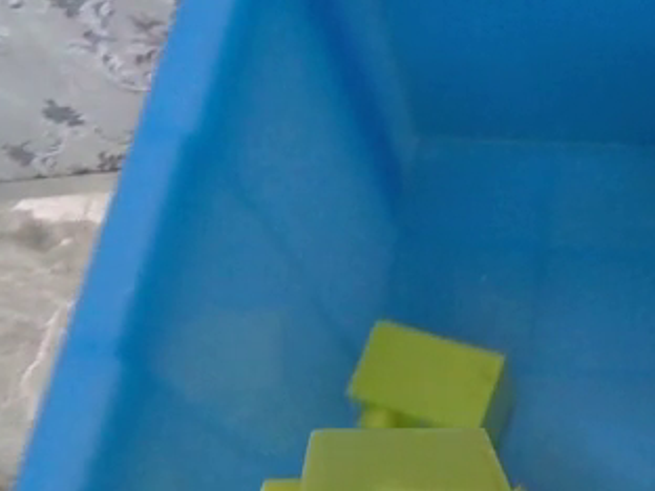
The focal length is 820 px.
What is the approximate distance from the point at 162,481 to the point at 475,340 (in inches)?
4.42

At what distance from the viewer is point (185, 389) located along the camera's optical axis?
0.422 ft

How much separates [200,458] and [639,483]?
11.0 cm

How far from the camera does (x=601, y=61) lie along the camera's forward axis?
7.96 inches

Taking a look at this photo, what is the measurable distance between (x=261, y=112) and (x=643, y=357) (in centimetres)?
11.5

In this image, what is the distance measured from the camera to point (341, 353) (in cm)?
19.7

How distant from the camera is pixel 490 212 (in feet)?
0.755

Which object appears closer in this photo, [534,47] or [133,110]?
[534,47]

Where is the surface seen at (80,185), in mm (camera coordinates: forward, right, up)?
(281, -82, 19)

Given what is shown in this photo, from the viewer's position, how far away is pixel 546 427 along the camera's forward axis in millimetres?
198

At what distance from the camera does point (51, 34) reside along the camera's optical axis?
0.243m

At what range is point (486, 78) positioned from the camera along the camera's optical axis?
0.217 m

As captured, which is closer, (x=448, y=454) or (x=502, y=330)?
(x=448, y=454)

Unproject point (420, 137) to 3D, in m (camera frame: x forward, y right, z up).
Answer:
(0.243, 0.028, 0.031)

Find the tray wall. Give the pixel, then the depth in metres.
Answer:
(221, 286), 0.139 metres

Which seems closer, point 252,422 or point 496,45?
point 252,422

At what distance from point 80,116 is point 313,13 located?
5.11 inches

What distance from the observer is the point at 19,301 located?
10.43 inches
